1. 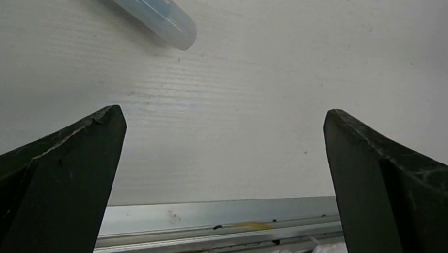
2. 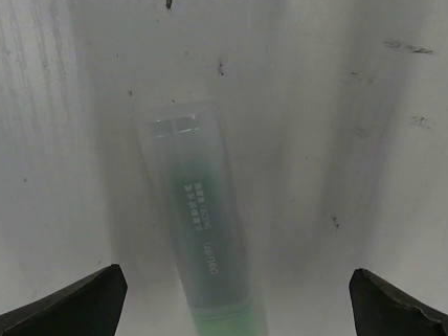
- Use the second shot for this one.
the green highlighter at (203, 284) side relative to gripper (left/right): left
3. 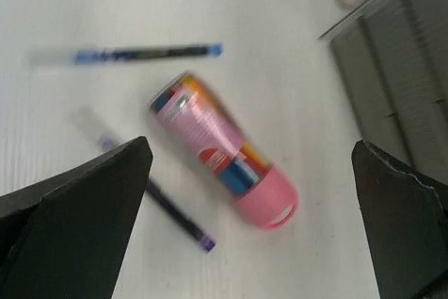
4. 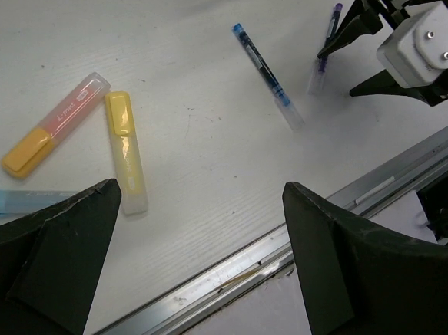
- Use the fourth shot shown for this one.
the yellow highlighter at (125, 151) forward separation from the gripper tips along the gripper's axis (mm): 99
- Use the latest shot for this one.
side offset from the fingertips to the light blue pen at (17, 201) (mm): left by 156
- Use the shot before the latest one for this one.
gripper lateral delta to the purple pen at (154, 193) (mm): left by 76
